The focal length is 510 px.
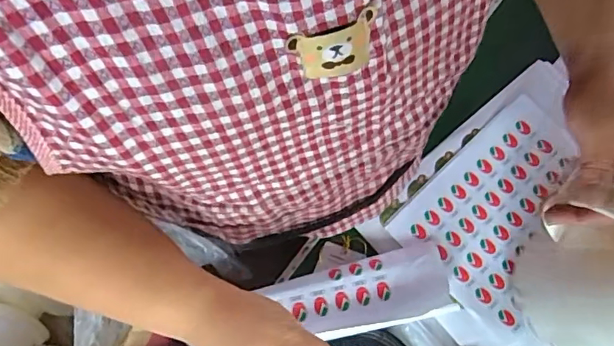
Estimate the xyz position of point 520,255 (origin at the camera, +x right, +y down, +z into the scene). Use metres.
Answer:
(0.234, 0.091, 0.531)

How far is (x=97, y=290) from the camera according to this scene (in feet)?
1.091

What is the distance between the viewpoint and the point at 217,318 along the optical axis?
1.119 feet

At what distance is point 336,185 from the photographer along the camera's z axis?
398 millimetres

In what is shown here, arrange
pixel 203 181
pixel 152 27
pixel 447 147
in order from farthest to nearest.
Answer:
pixel 447 147 → pixel 203 181 → pixel 152 27

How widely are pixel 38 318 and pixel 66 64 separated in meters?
0.698

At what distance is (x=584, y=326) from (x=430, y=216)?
19.7 cm

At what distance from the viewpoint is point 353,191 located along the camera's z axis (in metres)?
0.424

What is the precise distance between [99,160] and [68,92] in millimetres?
53

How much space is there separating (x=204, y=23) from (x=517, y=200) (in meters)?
0.438

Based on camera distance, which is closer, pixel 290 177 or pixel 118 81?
pixel 118 81

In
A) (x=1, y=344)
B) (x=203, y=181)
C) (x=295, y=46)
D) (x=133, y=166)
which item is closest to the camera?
(x=295, y=46)

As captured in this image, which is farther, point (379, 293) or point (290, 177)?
point (379, 293)

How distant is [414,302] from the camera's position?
0.509 meters

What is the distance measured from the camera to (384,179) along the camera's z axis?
16.91 inches

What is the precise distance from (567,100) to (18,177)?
380mm

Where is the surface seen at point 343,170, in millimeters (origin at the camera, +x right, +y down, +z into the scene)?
(29, -1, 382)

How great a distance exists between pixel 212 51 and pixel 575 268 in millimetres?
372

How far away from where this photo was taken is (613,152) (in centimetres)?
32.7

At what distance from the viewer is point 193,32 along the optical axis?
0.767 ft

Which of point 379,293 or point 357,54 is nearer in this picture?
point 357,54

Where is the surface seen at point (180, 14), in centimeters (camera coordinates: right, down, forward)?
(-5.1, -6.5, 22.6)

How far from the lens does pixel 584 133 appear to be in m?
0.343
